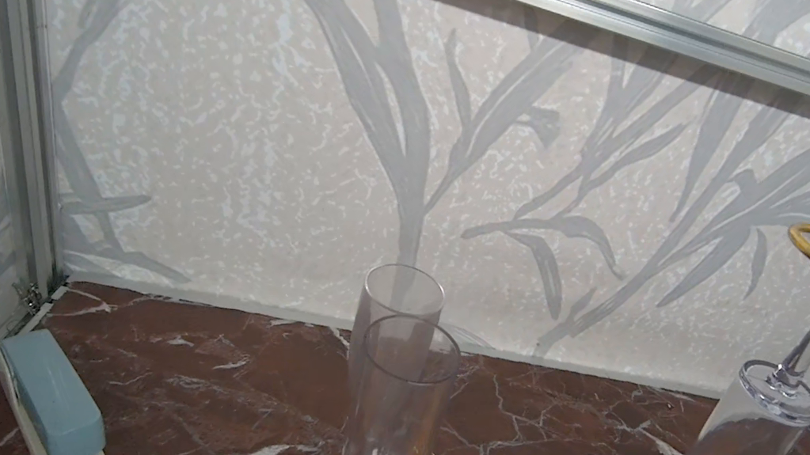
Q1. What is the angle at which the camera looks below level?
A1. 27°

